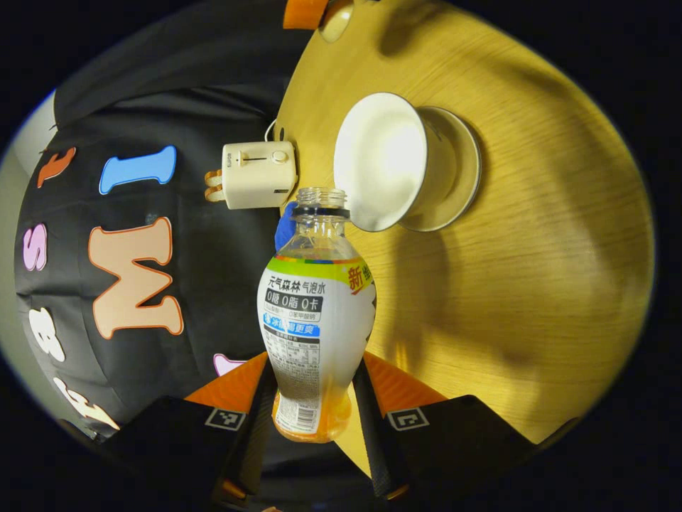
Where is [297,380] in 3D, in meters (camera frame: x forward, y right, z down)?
(0.092, -0.019, 0.068)

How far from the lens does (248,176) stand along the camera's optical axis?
1.230 feet

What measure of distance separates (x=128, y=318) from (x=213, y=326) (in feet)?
0.827

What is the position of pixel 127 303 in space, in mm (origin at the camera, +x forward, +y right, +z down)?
(375, -542, 137)

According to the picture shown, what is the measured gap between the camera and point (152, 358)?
0.389m

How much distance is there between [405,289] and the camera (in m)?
0.180

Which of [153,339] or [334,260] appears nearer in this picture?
[334,260]

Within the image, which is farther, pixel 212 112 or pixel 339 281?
pixel 212 112

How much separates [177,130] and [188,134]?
0.204 ft

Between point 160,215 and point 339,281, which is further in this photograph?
point 160,215

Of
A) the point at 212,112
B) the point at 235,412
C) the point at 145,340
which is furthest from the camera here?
the point at 212,112

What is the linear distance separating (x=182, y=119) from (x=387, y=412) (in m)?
0.939

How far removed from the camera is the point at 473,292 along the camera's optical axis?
12.2cm

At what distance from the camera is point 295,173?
416 millimetres

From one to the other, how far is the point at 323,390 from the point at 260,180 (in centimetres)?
40.3

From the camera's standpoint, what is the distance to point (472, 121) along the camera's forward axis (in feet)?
0.319

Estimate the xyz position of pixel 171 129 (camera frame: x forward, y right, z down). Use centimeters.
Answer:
(49.5, -55.8, -50.5)

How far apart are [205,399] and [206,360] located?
0.552 metres

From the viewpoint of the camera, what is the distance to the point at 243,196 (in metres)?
0.423

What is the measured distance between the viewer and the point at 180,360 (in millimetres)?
430

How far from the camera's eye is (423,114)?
12.7 centimetres

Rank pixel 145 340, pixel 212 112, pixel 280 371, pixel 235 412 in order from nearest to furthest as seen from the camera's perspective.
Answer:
pixel 235 412, pixel 280 371, pixel 145 340, pixel 212 112

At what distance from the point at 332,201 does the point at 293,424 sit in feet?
0.507
